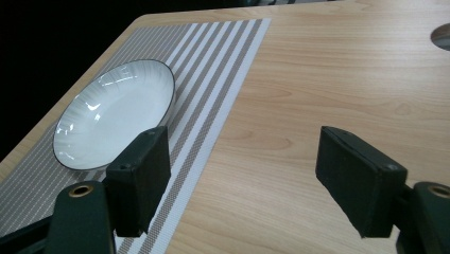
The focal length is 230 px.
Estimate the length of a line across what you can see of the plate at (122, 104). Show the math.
Actual span ≈ 17.6 cm
Opposite edges: (54, 154), (172, 73)
Apparent span = √((172 − 54)² + (154 − 73)²) = 143 px
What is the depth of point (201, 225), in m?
0.21
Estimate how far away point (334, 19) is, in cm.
31.2
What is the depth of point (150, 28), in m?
0.47
